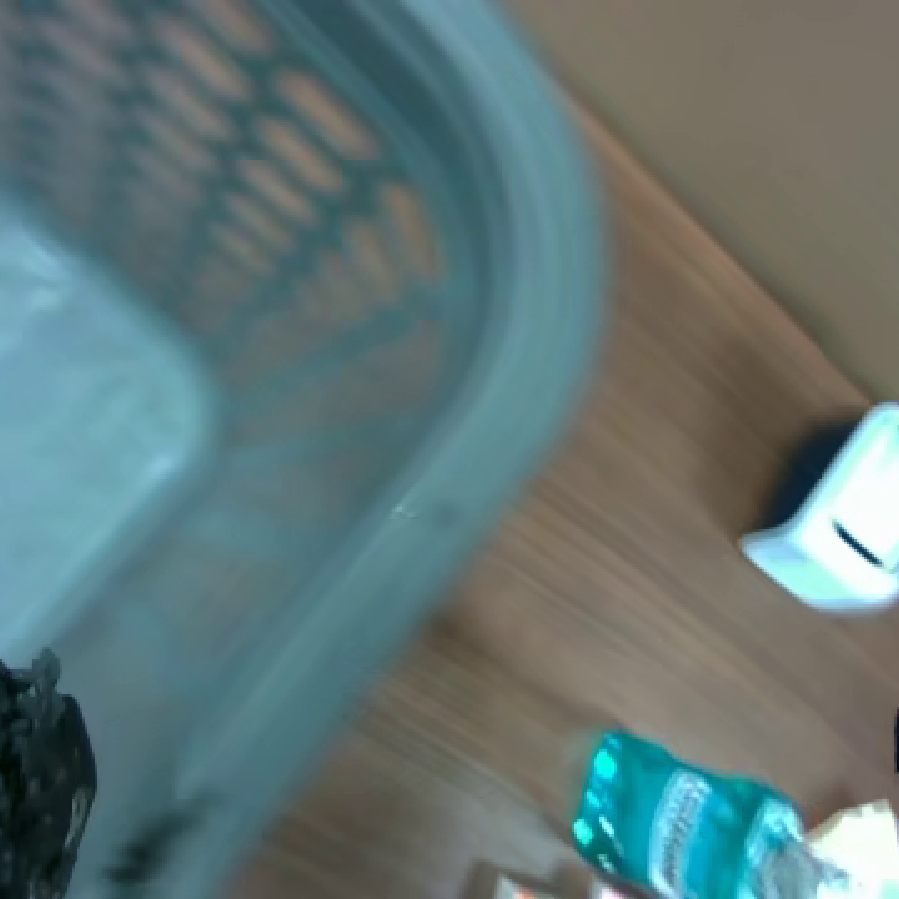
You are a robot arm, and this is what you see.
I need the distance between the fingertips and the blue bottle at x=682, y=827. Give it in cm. Distance from the claw tips to the blue bottle at x=682, y=827 is estimated at 36 centimetres.
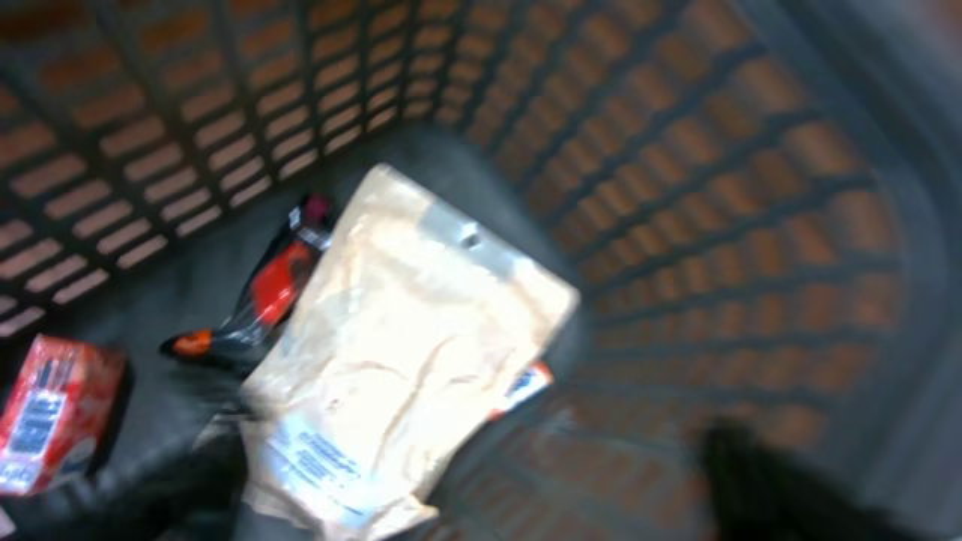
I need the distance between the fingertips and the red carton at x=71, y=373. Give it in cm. Distance from the claw tips to the red carton at x=71, y=373 is estimated at 25 centimetres.
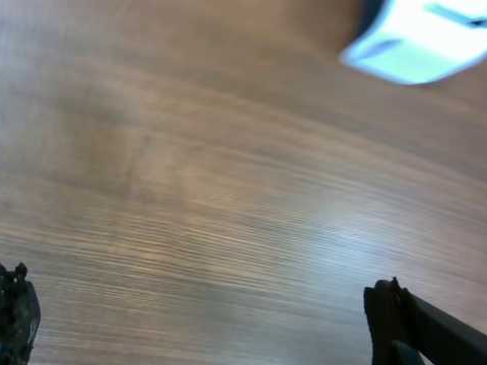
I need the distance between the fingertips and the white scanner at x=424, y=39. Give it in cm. Distance from the claw tips to the white scanner at x=424, y=39 is estimated at 25 centimetres.
